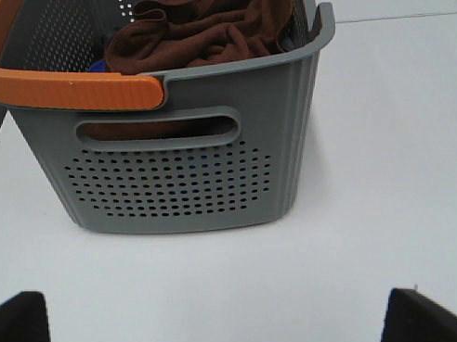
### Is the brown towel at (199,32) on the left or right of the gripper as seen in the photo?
My answer: left.

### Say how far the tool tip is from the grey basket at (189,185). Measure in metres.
0.273 m.

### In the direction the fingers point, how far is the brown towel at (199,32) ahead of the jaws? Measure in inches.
16.7 in from the fingertips.

